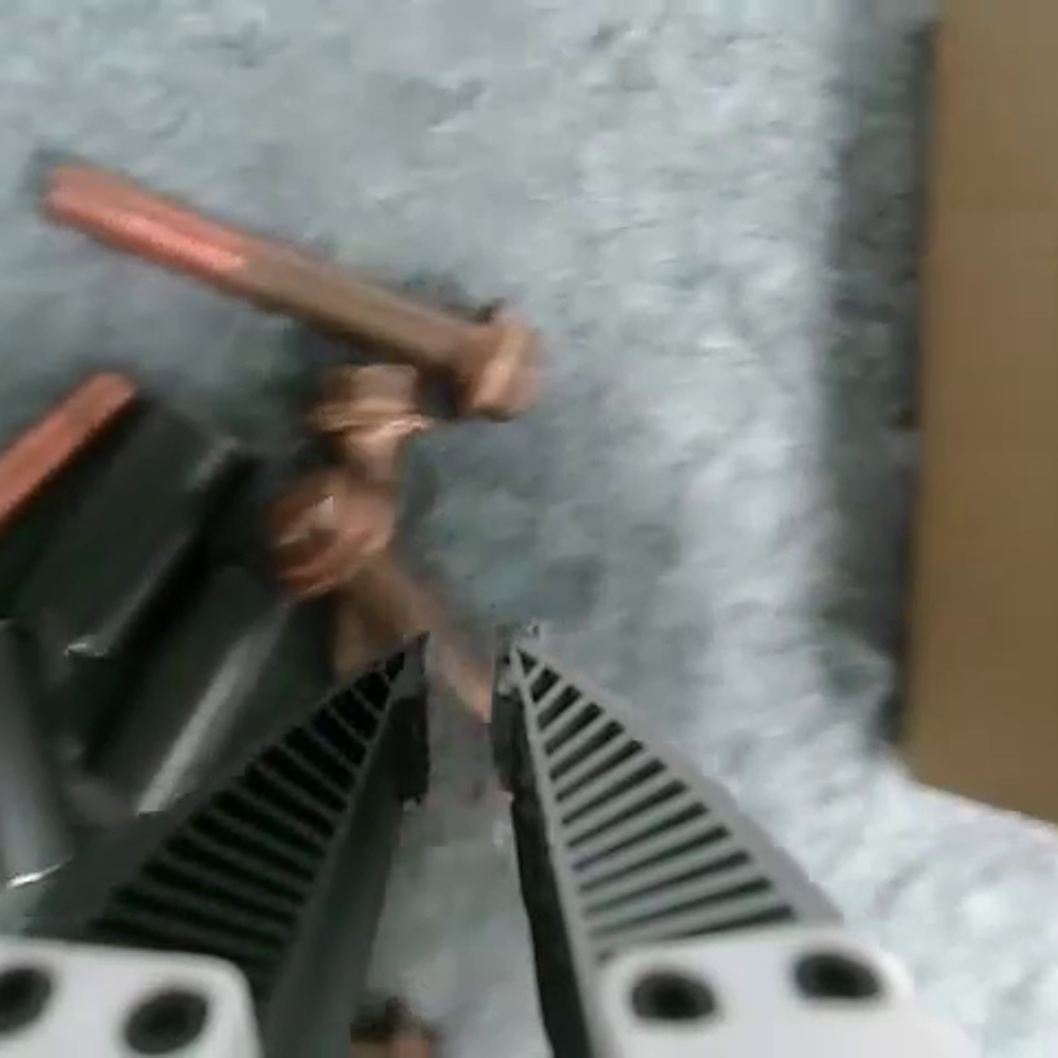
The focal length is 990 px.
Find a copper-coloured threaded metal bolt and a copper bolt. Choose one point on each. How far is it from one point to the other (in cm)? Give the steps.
Copper-coloured threaded metal bolt: at (336, 519), depth ~ 13.2 cm
Copper bolt: at (488, 358), depth ~ 14.7 cm
Gap across the image ~ 3.2 cm
Depth gap = 14.7 - 13.2 = 1.5 cm
Distance = sqrt(gap across the image**2 + depth gap**2) = sqrt(3.2**2 + 1.5**2) = 3.5 cm
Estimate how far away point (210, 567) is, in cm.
13.7
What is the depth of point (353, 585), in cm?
14.6
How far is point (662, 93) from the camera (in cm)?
17.3
